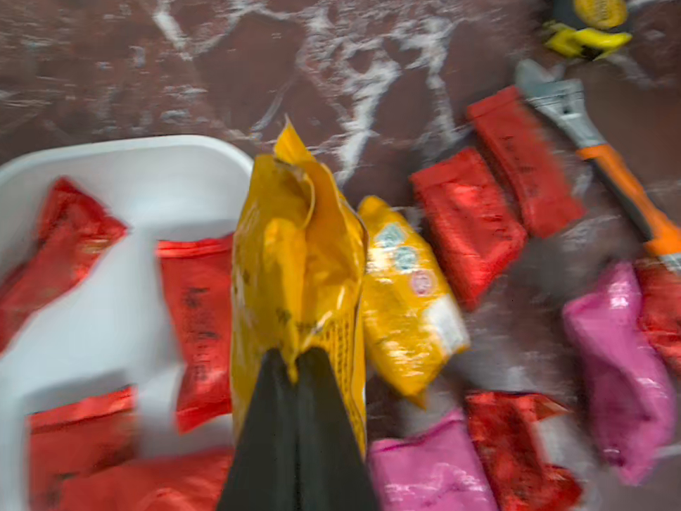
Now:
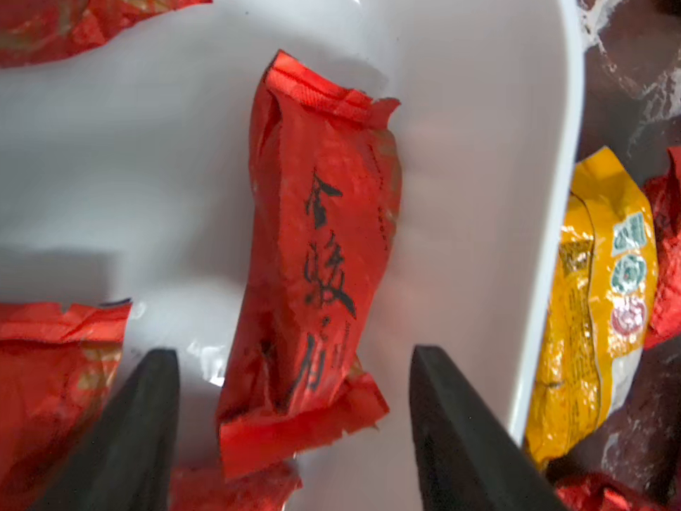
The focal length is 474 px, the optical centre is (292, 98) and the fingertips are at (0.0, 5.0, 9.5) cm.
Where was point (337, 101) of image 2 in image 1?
[198, 247]
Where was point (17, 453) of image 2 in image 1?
[96, 459]
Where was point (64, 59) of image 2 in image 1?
[73, 288]
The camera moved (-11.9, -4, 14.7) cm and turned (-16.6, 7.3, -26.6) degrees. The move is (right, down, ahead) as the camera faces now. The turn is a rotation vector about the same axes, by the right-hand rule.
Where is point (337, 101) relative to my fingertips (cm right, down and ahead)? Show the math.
Match in image 1: (198, 247)
Lens distortion: small
Without the rotation = (198, 247) rotated by (16.6, -7.3, 26.6) degrees = (113, 41)
Shift in x = 113 - 337 = -224 px
Pixels from centre = 113 - 292 = -179 px
Depth = (focal length · move right - pixels from centre · move ahead) / shift = (474 · (-11.9) - (-179) · 14.7) / (-224) = (-5640.6 - (-2631.3)) / (-224) = -3009.3 / (-224) = 13.4 cm
Right of the camera = (x - centre x) · depth / focal length = (337 - 292) · 13.4 / 474 = 1.3 cm
Down from the camera = (y - centre y) · depth / focal length = (101 - 98) · 13.4 / 474 = 0.1 cm
From the fingertips = (right, down, depth) - fingertips = (1.3, 0.1, 13.4) - (0.0, 5.0, 9.5) = (1.3, -4.9, 3.9) cm
Between the fingers? no
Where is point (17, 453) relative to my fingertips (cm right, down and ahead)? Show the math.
Match in image 1: (96, 459)
Lens distortion: small, but non-square pixels can throw off triangulation
Depth ≈ 10.1 cm
Right of the camera ≈ -5.9 cm
Down from the camera ≈ 7.1 cm
From the fingertips = (right, down, depth) - fingertips = (-5.9, 7.1, 10.1) - (0.0, 5.0, 9.5) = (-5.9, 2.1, 0.6) cm
Between the fingers? no
